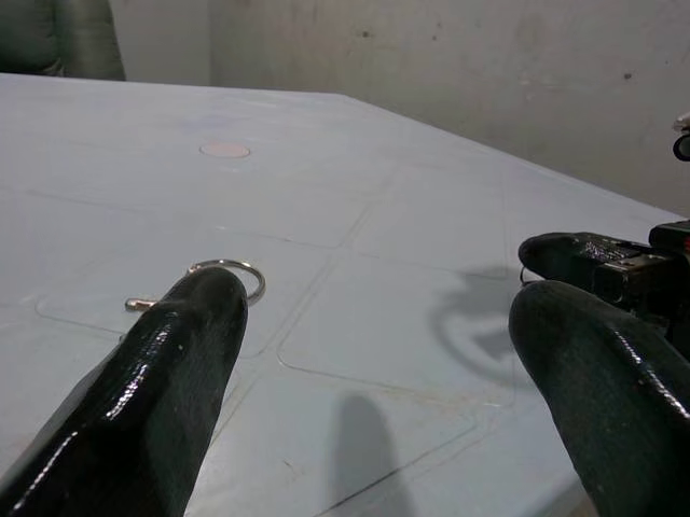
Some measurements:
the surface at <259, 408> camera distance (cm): 16.7
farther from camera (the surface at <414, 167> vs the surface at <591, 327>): surface at <414, 167>
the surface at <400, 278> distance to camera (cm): 26.9
